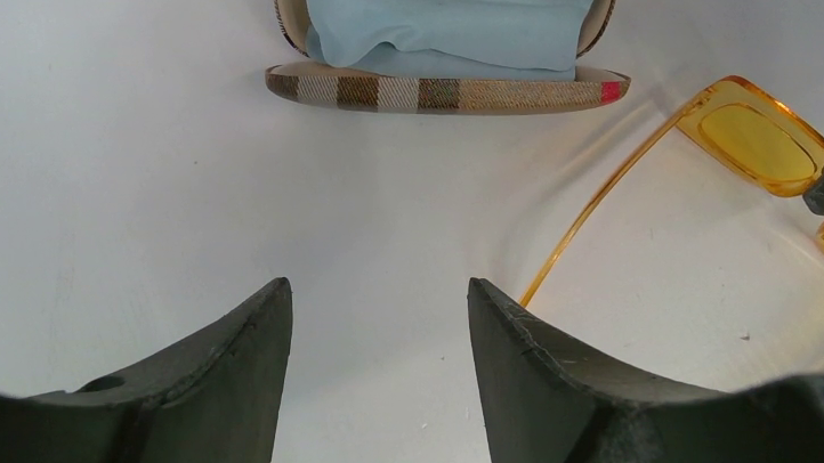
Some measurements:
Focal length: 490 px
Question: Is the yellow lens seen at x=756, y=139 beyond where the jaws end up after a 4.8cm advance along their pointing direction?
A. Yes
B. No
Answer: A. Yes

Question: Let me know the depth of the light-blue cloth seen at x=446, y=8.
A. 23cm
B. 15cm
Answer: A. 23cm

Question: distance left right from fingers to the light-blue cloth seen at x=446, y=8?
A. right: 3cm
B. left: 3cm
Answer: A. right: 3cm

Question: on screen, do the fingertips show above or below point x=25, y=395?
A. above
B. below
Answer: A. above

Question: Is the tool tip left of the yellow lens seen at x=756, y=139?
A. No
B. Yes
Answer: B. Yes

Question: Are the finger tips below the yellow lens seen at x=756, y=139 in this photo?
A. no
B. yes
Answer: B. yes

